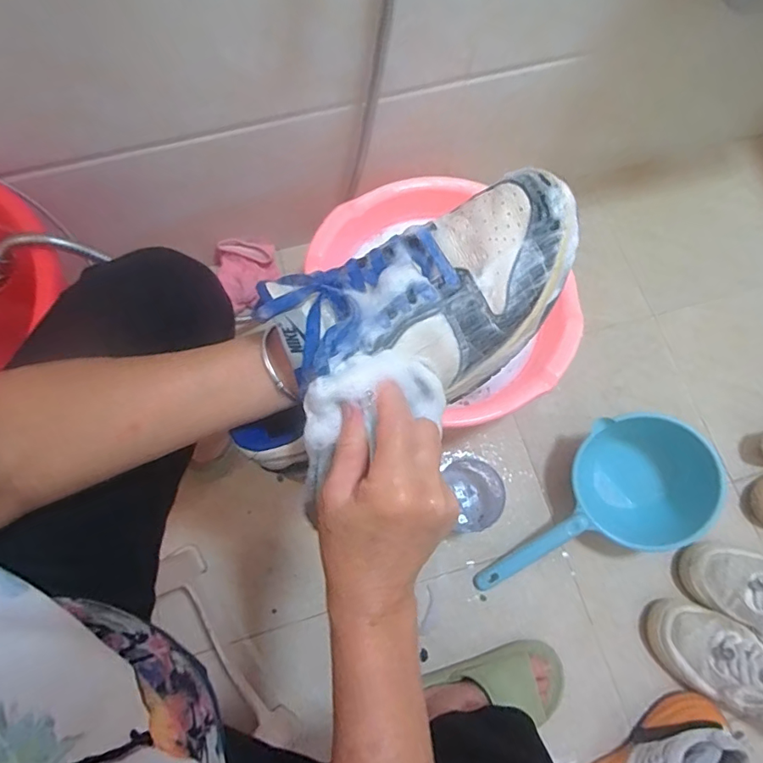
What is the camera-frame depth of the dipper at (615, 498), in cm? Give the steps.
Opposite edges: (479, 571), (714, 521)
Real size parallel to the image plane ≈ 35.1 cm
Size in the image = √((714 - 479)² + (571 - 521)²) = 240 px
Focal length ≈ 510 px
Depth = focal length · real size / size in the image = 510 · 35.1 / 240 = 74.6 cm
